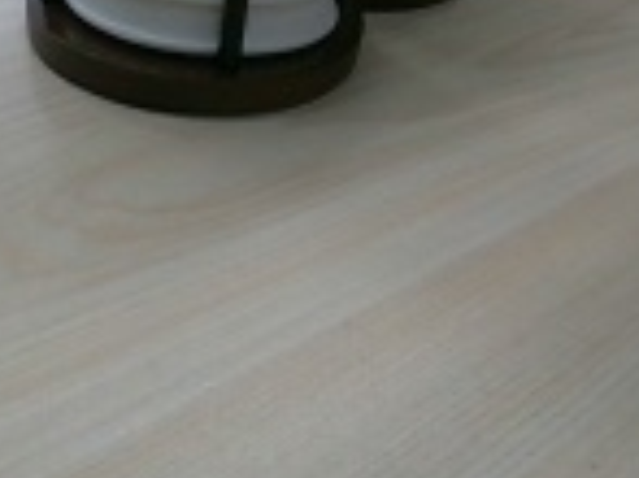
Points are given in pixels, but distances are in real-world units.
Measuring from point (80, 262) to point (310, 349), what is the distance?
57 millimetres

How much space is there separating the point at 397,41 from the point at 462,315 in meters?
0.141

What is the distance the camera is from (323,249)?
232mm

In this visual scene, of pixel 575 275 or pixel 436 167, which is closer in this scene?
pixel 575 275

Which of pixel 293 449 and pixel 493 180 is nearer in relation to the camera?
pixel 293 449

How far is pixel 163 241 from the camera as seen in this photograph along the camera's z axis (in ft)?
0.738

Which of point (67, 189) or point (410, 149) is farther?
point (410, 149)

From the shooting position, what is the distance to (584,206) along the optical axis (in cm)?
26.8

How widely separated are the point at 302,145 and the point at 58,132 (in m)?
0.068

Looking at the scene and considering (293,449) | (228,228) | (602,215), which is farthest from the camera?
(602,215)

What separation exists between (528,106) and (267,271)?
5.01 inches

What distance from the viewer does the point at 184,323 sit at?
203 mm

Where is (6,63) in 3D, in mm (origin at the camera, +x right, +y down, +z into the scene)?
(-95, -53, 283)

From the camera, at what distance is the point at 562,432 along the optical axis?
196 millimetres

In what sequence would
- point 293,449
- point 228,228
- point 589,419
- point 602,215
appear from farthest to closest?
point 602,215
point 228,228
point 589,419
point 293,449

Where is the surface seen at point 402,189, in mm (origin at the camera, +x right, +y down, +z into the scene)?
(22, -13, 261)

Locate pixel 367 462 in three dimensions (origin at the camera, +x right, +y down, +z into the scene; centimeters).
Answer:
(0.9, 4.3, 18.0)

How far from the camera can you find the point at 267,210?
0.242 metres

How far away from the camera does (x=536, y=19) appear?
36.7cm

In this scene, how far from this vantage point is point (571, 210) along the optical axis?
264 millimetres

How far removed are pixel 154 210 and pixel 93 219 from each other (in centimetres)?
1.6

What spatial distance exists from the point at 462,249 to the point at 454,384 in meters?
0.049

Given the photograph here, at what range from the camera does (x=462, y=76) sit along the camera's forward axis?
32.1 cm
